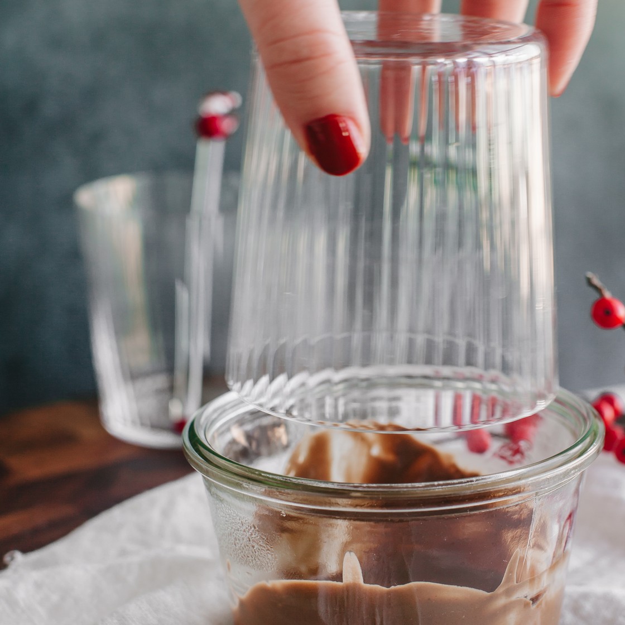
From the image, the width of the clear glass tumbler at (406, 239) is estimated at 0.087 m.
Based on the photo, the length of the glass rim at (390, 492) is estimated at 0.102 m.
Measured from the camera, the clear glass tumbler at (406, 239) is 0.358 m away.
